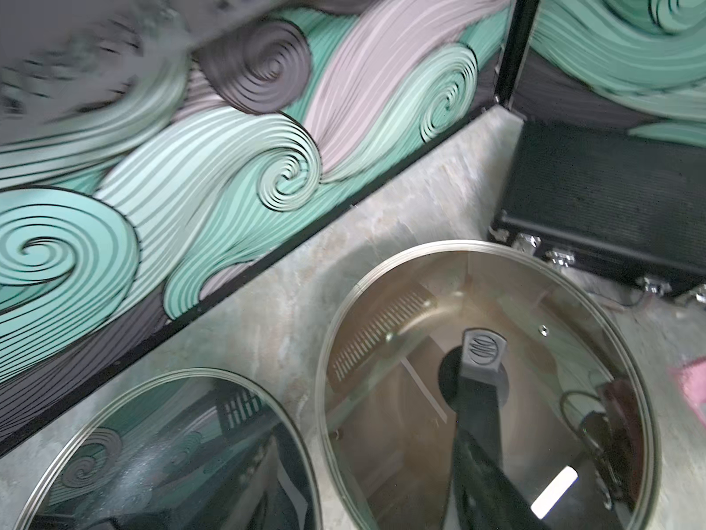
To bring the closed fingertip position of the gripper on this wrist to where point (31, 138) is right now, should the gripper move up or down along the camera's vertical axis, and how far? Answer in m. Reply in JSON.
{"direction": "up", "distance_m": 0.161}

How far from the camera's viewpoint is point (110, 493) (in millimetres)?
344

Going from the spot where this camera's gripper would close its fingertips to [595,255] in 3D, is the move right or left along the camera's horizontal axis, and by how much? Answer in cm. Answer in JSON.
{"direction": "right", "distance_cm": 31.1}

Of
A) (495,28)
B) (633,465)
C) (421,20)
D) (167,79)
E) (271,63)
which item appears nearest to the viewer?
(633,465)

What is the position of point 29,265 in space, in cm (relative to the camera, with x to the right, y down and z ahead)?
(-36.4, 0.0, 34.6)

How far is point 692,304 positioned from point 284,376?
532 millimetres

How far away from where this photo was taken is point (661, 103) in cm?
42.6

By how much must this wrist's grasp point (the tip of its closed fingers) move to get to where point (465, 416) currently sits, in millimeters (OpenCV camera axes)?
(82, 56, 126)

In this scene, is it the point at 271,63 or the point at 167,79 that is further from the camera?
the point at 271,63

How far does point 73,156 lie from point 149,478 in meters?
0.349

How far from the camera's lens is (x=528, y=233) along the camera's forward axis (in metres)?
0.396

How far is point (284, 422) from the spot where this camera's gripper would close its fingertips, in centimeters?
23.5

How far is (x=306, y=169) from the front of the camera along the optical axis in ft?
1.558

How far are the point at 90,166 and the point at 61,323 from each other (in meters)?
0.224

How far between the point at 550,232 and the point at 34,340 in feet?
2.277

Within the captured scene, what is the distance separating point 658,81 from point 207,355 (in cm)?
75.5

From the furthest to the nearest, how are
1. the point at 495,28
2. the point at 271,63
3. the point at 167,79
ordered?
the point at 495,28 > the point at 271,63 > the point at 167,79

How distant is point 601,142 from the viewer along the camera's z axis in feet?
1.388

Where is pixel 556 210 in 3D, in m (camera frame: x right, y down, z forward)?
(0.273, -0.068, 0.388)

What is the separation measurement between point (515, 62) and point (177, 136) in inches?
22.97

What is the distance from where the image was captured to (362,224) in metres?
0.507

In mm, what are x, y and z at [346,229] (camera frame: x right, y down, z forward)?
(-10, -56, 508)

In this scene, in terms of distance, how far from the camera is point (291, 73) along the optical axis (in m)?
0.372

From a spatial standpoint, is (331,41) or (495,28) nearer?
(331,41)

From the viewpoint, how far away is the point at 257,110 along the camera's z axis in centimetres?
38.0

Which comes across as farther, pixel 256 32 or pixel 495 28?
pixel 495 28

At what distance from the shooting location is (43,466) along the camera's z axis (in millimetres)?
414
